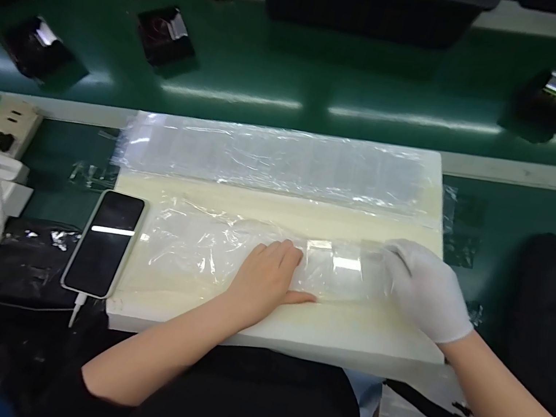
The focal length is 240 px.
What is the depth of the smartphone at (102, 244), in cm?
38.9
